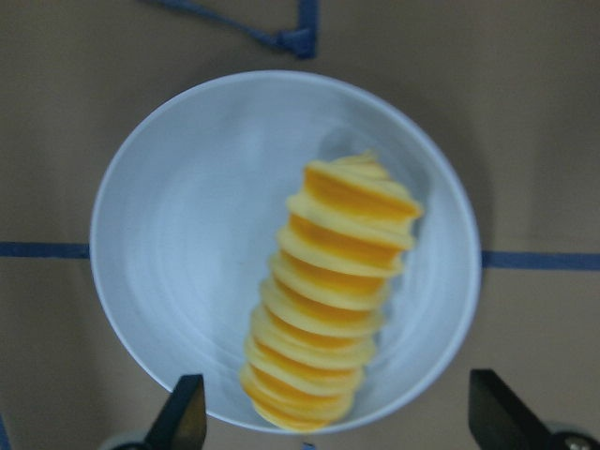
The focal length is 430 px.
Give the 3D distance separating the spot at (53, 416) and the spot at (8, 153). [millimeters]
Looks like 193 millimeters.
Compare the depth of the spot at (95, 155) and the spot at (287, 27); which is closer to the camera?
The spot at (287, 27) is closer.
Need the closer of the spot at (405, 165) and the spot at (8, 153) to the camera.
The spot at (405, 165) is closer.
